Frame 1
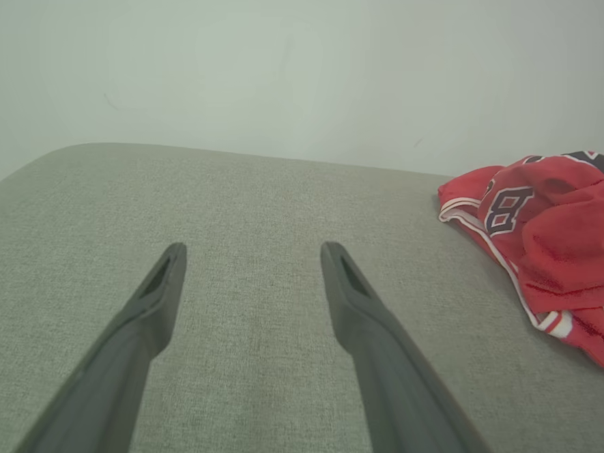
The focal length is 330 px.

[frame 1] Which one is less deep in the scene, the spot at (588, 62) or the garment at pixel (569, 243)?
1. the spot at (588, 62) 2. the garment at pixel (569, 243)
2
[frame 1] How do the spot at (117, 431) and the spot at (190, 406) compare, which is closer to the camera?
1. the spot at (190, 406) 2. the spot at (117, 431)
2
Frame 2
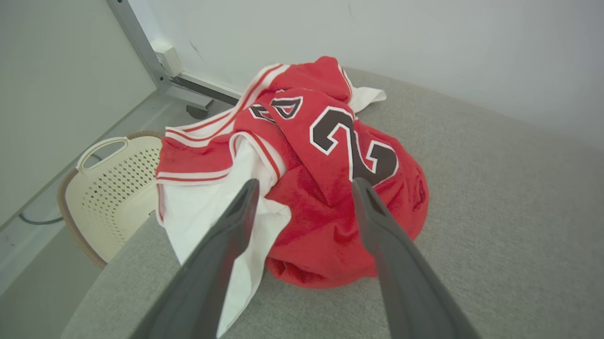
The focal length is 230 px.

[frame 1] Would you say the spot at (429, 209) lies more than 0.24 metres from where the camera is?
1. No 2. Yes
2
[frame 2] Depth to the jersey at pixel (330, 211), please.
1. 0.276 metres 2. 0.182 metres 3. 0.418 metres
2
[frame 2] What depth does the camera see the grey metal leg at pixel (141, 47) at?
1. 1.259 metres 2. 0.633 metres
2
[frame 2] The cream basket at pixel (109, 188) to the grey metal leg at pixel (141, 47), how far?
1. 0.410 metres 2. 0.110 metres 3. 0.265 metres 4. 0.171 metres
1
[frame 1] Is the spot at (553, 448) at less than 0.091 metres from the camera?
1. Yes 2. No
2
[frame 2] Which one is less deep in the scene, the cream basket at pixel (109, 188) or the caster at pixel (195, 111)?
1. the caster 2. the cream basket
2
